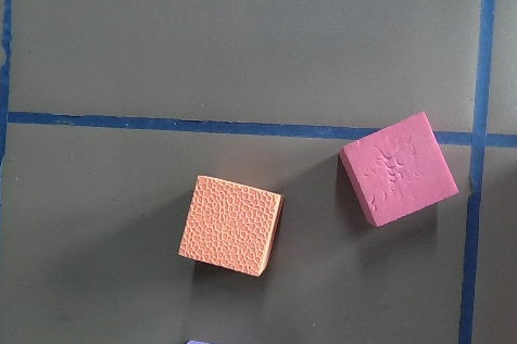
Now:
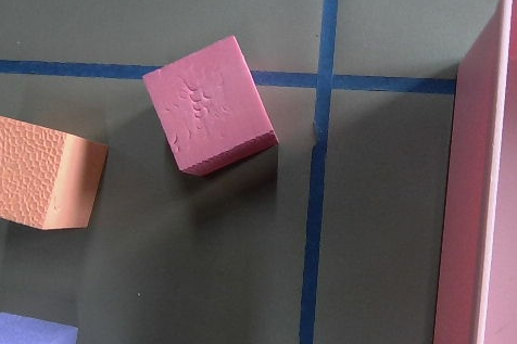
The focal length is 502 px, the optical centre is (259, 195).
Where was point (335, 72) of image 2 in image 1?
[488, 131]
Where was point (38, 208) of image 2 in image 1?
[254, 259]
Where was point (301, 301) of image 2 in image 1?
[458, 330]
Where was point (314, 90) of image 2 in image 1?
[469, 147]
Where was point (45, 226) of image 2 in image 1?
[259, 273]
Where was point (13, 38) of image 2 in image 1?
[196, 100]
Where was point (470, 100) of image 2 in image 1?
out of view
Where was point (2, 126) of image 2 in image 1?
[221, 188]
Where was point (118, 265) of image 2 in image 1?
[295, 299]
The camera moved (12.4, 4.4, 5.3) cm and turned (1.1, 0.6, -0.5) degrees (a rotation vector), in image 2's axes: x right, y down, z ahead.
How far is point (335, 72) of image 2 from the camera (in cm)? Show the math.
Same point in image 1: (488, 131)
Lens distortion: small
Without the rotation = (488, 131) rotated by (-1.1, -0.6, 0.5) degrees = (482, 143)
Shift in x = 482 - 335 = 147 px
Pixels from centre = 482 - 259 = 223 px
Depth = (focal length * move right - pixels from centre * move ahead) / shift = (502 * 12.4 - 223 * 5.3) / 147 = (6224.8 - 1181.9) / 147 = 5042.9 / 147 = 34.3 cm
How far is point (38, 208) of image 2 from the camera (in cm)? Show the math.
Same point in image 1: (254, 259)
Lens distortion: small
Without the rotation = (254, 259) rotated by (-1.1, -0.6, 0.5) degrees = (248, 269)
Shift in x = 248 - 38 = 210 px
Pixels from centre = 248 - 259 = -11 px
Depth = (focal length * move right - pixels from centre * move ahead) / shift = (502 * 12.4 - (-11) * 5.3) / 210 = (6224.8 - (-58.3)) / 210 = 6283.1 / 210 = 29.9 cm
